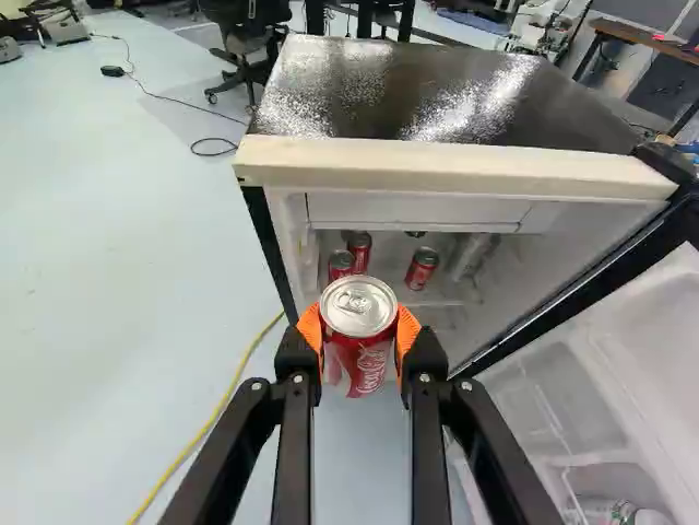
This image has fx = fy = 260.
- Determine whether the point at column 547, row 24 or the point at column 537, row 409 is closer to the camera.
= point at column 537, row 409
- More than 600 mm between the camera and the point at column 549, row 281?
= nope
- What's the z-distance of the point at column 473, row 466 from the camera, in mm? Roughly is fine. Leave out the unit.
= 108
